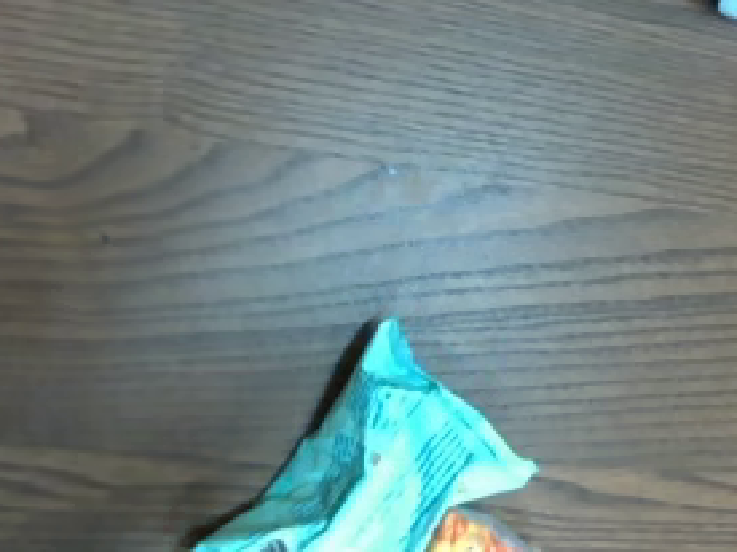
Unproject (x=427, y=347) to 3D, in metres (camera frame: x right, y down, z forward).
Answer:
(0.026, 0.030, 0.363)

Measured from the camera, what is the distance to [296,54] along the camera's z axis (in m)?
0.358

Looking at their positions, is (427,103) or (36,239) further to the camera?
(427,103)

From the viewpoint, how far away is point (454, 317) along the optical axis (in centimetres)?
36.5

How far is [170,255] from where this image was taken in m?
0.349

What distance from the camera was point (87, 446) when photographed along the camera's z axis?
13.50 inches

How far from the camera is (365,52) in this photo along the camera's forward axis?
0.362 metres

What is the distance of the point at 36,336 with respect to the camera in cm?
34.1

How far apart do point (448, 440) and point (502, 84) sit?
15.3cm

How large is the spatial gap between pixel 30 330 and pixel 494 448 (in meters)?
0.177

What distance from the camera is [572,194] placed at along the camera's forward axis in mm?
374

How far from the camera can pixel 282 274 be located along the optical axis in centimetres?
35.5

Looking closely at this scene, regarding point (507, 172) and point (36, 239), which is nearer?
point (36, 239)

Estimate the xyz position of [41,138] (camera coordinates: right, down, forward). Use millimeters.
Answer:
(-117, -50, 343)

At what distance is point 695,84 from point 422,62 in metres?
0.128

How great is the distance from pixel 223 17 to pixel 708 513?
0.982 ft

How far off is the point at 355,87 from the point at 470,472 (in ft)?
0.528

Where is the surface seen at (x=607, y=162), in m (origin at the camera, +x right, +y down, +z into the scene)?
(0.106, -0.051, 0.377)

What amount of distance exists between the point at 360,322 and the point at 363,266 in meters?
0.023

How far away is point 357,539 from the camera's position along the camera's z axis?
0.326 m

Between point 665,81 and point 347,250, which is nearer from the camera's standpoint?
point 347,250
